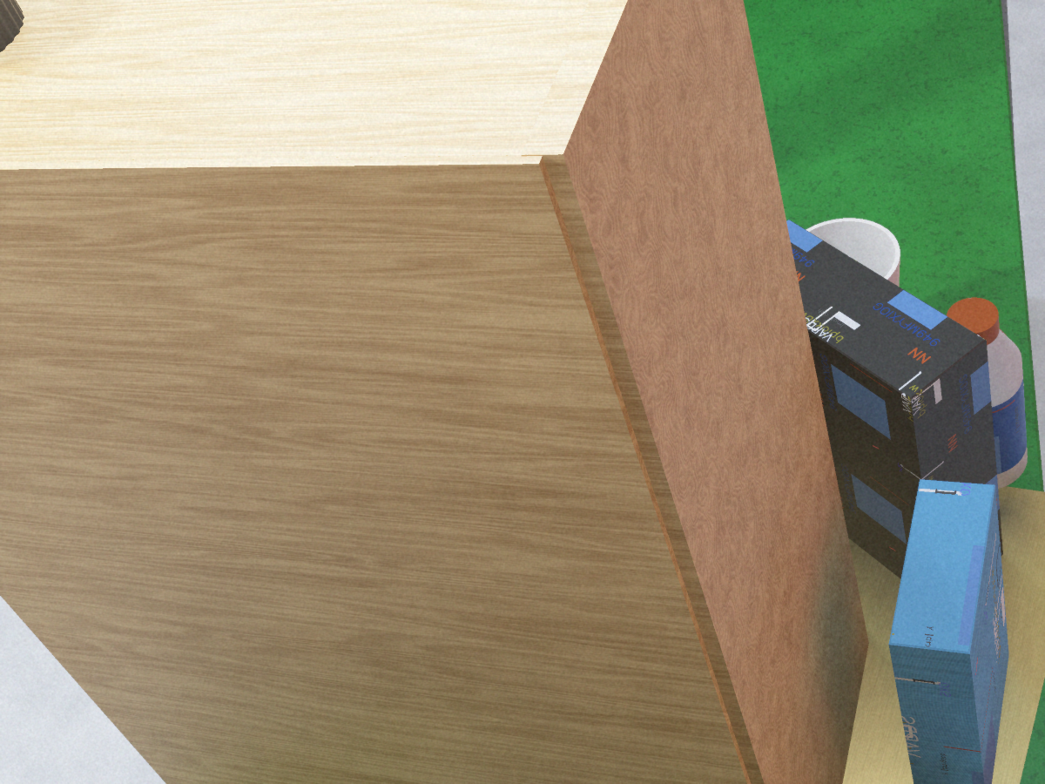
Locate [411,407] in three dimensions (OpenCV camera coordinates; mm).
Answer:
(-41, 6, 566)

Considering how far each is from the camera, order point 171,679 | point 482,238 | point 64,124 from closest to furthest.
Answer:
point 482,238 → point 64,124 → point 171,679

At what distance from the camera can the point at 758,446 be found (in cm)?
68.0

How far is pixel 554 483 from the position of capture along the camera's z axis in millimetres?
577

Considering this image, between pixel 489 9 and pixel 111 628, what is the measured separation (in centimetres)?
42.4

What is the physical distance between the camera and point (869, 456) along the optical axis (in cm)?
90.5

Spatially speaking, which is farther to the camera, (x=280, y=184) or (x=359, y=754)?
(x=359, y=754)

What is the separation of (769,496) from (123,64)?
337 mm

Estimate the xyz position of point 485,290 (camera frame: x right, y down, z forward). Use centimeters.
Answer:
(-1.2, -3.3, 50.4)

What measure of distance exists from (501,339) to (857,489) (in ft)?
1.59

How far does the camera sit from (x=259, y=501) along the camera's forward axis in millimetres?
652

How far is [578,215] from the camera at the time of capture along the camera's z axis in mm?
470

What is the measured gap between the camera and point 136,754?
1848 millimetres

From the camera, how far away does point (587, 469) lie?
1.848 ft

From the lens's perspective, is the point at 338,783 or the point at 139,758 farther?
the point at 139,758

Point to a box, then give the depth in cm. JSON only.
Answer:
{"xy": [951, 634], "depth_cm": 75.5}

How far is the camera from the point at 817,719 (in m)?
0.82

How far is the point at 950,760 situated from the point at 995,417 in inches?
9.04
